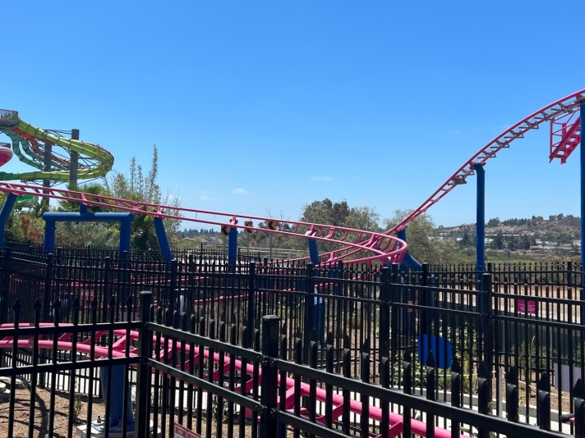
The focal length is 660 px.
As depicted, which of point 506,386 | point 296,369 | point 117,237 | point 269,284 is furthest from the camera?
point 117,237

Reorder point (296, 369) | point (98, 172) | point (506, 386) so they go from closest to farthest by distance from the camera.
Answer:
point (506, 386) → point (296, 369) → point (98, 172)

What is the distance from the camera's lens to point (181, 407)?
404 centimetres

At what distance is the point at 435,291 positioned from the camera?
7.70 m

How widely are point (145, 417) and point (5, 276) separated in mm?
5618

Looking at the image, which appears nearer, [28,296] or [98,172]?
[28,296]

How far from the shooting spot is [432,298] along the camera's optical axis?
28.9 ft

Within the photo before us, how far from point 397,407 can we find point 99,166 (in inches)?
1469

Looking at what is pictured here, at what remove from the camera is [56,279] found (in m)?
8.16

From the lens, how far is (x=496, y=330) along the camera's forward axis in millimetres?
7628

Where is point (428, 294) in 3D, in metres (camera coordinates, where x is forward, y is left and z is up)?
(8.23, -1.68, -0.93)

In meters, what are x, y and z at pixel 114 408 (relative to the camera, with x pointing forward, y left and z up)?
(7.26, 1.91, -2.04)

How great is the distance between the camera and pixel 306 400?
6606 millimetres

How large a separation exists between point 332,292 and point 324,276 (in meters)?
0.82

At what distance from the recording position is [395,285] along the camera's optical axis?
24.8 ft

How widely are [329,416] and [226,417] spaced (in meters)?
4.13

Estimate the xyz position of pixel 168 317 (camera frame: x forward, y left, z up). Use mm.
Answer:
(4365, 804, -643)

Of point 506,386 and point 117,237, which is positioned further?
point 117,237

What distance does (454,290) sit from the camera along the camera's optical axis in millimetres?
6788

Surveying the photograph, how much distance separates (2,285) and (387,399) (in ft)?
26.4

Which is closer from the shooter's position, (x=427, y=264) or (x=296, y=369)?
(x=296, y=369)

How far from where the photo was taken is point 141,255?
57.5 feet

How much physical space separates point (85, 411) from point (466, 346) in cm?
701
